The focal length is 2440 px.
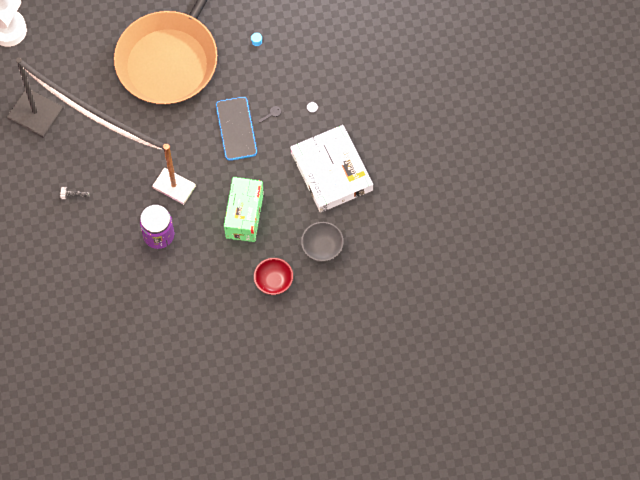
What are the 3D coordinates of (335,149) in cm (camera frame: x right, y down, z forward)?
(3.5, -20.7, 558.2)

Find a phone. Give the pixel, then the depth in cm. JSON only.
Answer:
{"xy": [236, 128], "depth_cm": 563.9}

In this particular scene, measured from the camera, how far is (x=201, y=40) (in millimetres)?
5720

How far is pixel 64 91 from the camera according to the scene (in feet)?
17.83

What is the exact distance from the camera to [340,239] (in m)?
5.52

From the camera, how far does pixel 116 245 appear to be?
554.5 centimetres

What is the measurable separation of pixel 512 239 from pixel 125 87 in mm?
960

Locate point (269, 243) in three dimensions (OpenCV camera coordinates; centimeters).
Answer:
(-11.5, 0.8, 553.8)

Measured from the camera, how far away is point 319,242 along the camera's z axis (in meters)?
5.53

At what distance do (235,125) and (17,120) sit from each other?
505mm

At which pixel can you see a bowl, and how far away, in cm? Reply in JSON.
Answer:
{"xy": [322, 241], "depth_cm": 553.3}

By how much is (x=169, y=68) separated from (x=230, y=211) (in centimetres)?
42.7

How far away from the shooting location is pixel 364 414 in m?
5.38

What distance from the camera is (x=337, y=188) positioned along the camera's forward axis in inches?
218.31

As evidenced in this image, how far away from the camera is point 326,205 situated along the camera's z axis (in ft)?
18.18

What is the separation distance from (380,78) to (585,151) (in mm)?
506
